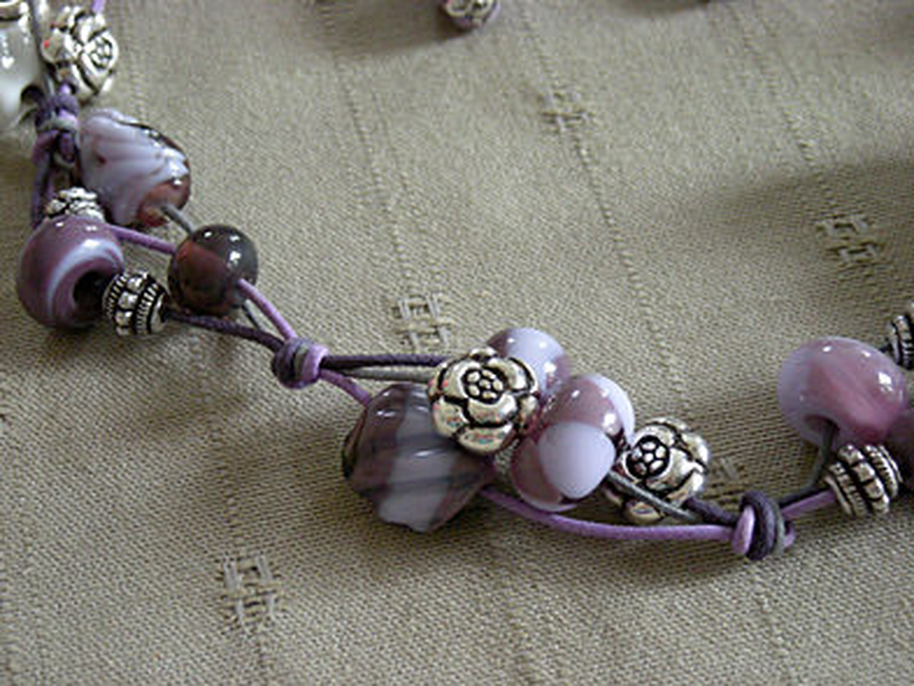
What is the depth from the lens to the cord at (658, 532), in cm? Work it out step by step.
Opposite edges: (485, 497), (834, 502)
Actual size across the view ≈ 3.7 cm
Size in pixels = √((834 - 485)² + (502 - 497)²) = 349 px
Focal length ≈ 2480 px
Distance = focal length · actual size / size in pixels = 2480 · 3.7 / 349 = 26.3 cm
